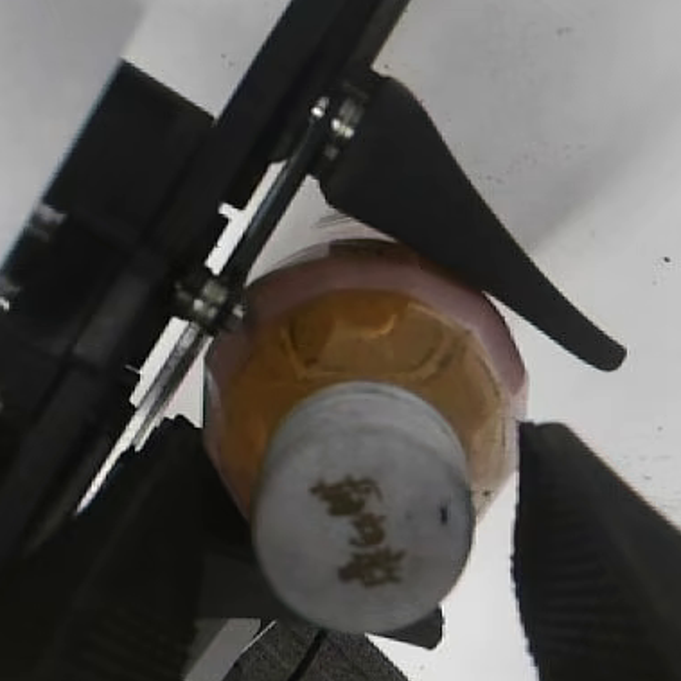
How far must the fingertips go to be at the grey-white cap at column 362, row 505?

1.0 centimetres

